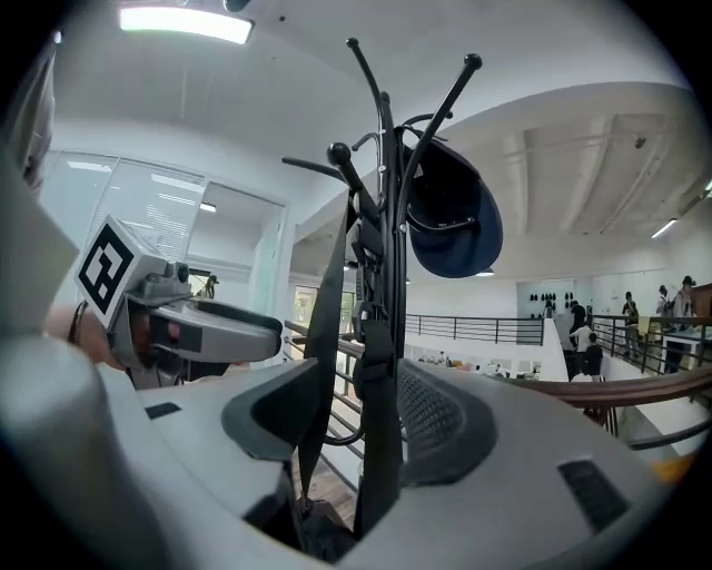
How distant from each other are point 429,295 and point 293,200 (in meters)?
6.153

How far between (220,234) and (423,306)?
7055 mm

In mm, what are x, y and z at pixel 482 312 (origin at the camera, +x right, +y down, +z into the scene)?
(4290, 1056, 4894)

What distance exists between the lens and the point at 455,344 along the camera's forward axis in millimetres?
5486

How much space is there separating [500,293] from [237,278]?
7.450 meters

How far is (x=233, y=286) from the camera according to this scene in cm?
317.0

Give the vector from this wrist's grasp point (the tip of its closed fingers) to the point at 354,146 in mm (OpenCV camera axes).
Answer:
(2, -440, 300)

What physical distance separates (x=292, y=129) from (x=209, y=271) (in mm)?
3072

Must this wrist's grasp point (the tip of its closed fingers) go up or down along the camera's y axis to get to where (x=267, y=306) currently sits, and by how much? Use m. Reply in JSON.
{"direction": "down", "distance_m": 0.220}

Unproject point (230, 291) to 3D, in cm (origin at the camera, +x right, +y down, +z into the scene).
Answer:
(-269.7, 21.3, 313.2)

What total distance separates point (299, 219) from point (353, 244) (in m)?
1.948

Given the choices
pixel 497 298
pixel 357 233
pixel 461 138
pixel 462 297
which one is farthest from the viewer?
pixel 462 297

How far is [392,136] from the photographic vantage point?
0.237 m

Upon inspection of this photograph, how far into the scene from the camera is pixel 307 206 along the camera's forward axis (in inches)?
70.24

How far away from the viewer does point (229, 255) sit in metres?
3.123

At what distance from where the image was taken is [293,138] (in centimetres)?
178.6

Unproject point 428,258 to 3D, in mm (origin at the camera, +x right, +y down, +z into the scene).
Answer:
(119, -37, 260)

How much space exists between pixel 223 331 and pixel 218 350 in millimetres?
14

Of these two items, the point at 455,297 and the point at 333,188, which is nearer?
the point at 333,188

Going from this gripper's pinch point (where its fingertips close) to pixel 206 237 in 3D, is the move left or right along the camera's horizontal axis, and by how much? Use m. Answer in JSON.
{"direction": "left", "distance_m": 3.130}

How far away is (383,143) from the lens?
0.233 metres

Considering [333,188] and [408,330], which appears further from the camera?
[408,330]

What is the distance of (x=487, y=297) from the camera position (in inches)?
189.29

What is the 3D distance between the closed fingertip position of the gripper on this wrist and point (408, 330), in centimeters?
760.5

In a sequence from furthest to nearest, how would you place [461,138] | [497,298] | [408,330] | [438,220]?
1. [408,330]
2. [497,298]
3. [461,138]
4. [438,220]

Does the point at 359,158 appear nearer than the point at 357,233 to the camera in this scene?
No

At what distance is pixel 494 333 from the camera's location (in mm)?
4546
